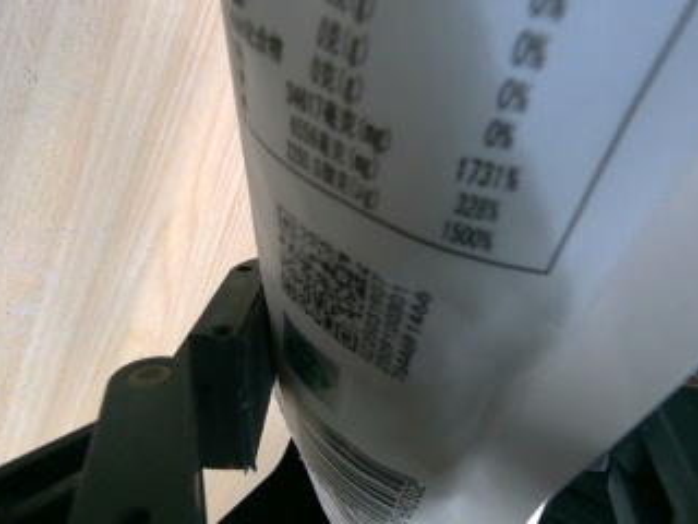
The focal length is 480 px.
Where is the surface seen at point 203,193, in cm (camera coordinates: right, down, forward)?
(-7.3, -3.5, 23.8)

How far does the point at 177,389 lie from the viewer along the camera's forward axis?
0.07m

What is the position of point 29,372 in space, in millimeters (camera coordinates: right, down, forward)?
(-124, 43, 182)

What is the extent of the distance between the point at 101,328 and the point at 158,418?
170mm

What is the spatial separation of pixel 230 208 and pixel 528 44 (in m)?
0.24

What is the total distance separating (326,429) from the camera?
0.08 meters

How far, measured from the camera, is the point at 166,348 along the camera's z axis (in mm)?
261

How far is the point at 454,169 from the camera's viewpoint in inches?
1.72

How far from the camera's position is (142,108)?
0.18 metres

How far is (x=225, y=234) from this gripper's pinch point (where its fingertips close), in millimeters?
178

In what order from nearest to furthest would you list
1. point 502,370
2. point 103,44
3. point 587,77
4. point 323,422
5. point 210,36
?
point 587,77
point 502,370
point 323,422
point 103,44
point 210,36

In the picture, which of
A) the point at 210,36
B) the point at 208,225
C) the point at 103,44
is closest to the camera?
the point at 103,44

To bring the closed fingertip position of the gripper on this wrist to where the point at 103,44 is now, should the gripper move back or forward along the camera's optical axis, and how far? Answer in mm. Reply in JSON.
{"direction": "forward", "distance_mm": 45}

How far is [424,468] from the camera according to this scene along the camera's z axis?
7.3 centimetres

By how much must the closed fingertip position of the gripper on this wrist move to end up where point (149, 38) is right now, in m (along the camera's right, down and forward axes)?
(-0.081, -0.089, 0.060)

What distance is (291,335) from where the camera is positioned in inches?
2.93

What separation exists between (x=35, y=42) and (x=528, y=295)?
15.7 cm

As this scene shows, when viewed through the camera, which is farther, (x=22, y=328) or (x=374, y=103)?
(x=22, y=328)

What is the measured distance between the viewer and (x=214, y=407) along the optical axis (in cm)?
7.8

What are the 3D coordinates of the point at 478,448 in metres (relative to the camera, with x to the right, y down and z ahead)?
(0.019, 0.027, 0.069)

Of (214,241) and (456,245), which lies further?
(214,241)

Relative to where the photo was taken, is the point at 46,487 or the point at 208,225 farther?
the point at 208,225

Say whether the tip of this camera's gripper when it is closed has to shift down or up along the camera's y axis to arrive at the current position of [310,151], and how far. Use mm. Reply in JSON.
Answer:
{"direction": "up", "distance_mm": 18}

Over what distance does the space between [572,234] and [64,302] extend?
19.4cm

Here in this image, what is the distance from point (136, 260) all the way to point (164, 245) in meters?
0.02

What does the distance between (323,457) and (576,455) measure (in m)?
0.04

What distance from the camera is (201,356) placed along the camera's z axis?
0.248 ft
